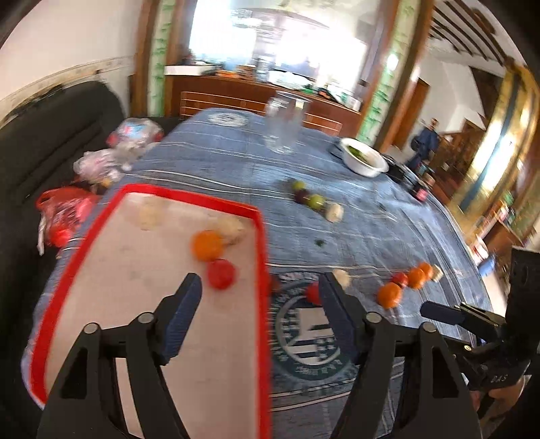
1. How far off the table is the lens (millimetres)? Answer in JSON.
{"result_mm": 209}
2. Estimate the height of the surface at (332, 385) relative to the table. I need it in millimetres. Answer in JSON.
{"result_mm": 0}
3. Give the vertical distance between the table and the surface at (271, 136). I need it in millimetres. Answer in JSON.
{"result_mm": 32}
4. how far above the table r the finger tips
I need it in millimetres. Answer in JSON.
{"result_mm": 95}
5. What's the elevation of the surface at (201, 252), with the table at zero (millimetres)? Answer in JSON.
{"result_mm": 27}
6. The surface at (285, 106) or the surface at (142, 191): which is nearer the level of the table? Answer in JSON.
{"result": "surface at (142, 191)"}
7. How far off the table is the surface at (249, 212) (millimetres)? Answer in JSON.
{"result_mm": 19}
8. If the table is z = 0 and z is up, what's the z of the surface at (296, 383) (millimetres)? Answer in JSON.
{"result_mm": 0}
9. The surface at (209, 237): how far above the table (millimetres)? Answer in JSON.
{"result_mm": 33}
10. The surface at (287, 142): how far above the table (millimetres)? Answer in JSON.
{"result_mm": 26}
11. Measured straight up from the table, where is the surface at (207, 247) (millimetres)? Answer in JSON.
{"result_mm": 30}
